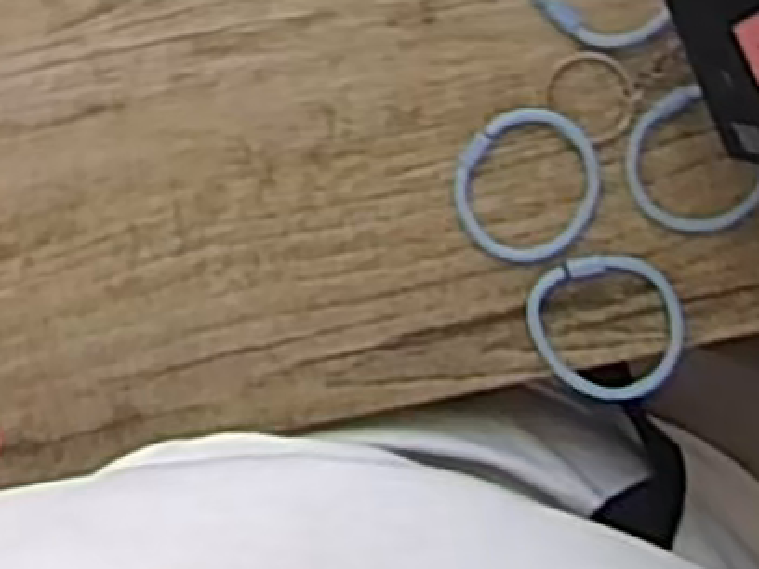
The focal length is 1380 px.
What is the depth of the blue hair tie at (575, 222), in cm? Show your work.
Edges: (527, 107), (527, 265)
Actual span ≈ 5.0 cm
Span in pixels = 265 - 107 = 158 px
Depth = focal length · actual span / span in pixels = 1380 · 5.0 / 158 = 43.7 cm
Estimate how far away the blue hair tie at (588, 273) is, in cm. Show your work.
Edges: (527, 328), (686, 328)
Actual span ≈ 5.0 cm
Span in pixels = 686 - 527 = 159 px
Depth = focal length · actual span / span in pixels = 1380 · 5.0 / 159 = 43.4 cm
